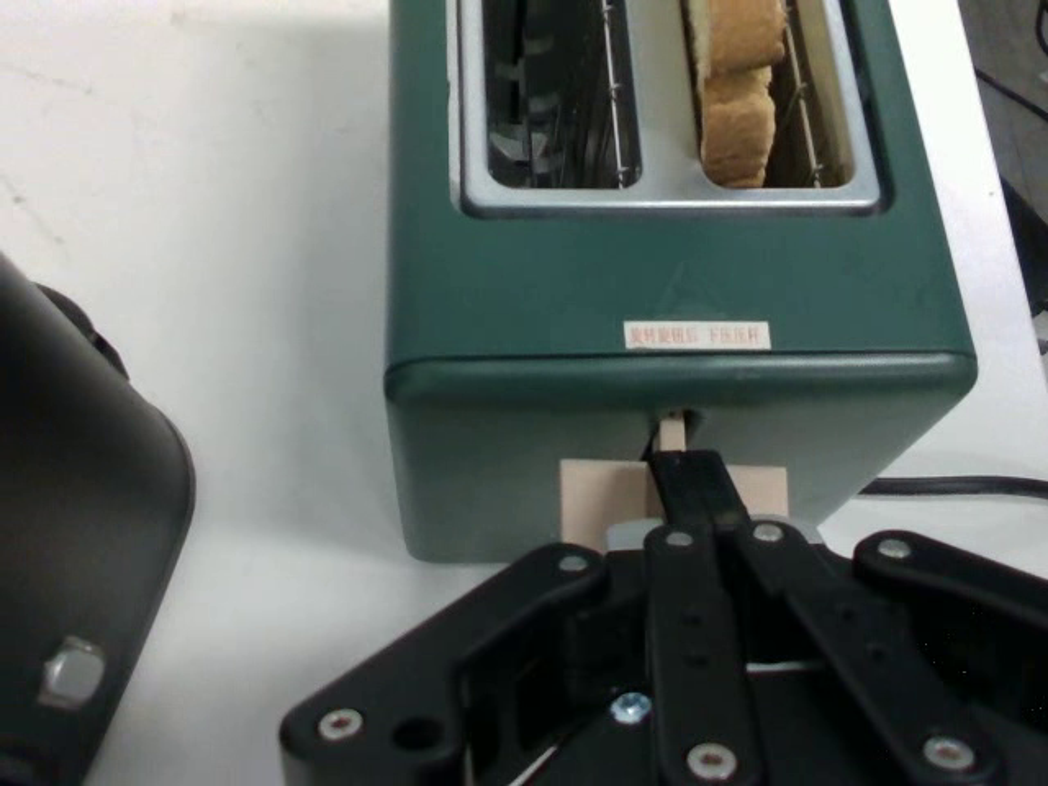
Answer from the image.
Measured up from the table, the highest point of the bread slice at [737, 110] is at 6.9 inches.
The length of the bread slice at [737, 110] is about 1.0 inches.
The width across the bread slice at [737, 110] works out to 0.6 inches.
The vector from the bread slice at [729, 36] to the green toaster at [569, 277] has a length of 2.2 inches.
